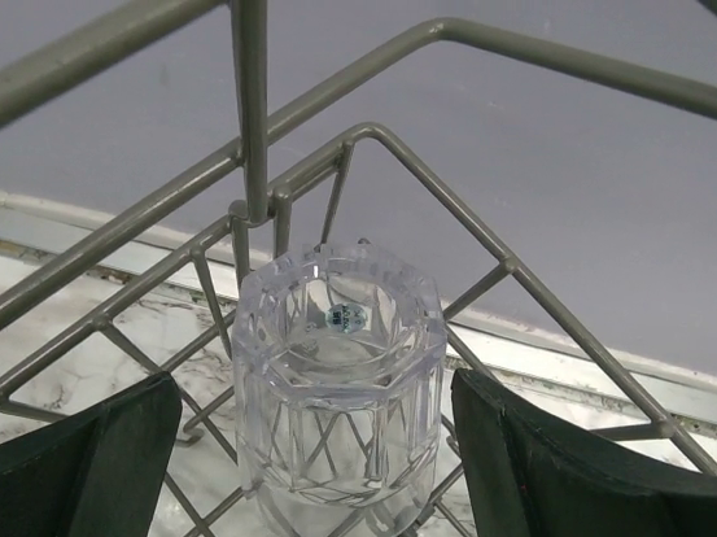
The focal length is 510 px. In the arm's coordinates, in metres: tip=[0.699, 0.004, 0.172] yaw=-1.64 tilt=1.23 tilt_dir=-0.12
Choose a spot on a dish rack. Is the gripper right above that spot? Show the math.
Dish rack: at (44, 74)
Where the gripper would land: (314, 381)
Gap right in the picture ≈ -0.040 m
Gap up in the picture ≈ 0.008 m
Picture right, in the arm's axes = (cos(yaw), sin(yaw)) = (cos(-1.64), sin(-1.64)) = (-0.069, -0.998)
Picture up, in the arm's axes = (-sin(yaw), cos(yaw)) = (0.998, -0.069)
Move = gap right · picture right + gap up · picture up = -0.040 · (-0.069, -0.998) + 0.008 · (0.998, -0.069) = (0.011, 0.039) m
Goal = tip + move = (0.699, 0.004) + (0.011, 0.039) = (0.710, 0.043) m
Length of the move = √(0.011² + 0.039²) = 0.041 m
Lined up (within 0.02 m)? 0.041 ≥ 0.02, so no
